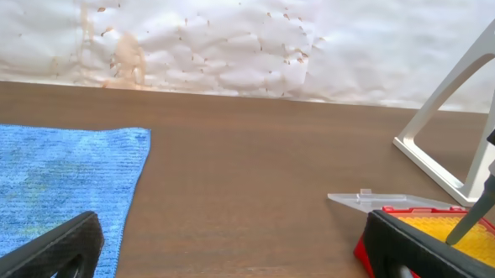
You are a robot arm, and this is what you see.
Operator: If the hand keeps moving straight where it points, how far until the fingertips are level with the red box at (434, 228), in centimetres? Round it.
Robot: 14
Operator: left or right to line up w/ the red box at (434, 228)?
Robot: right
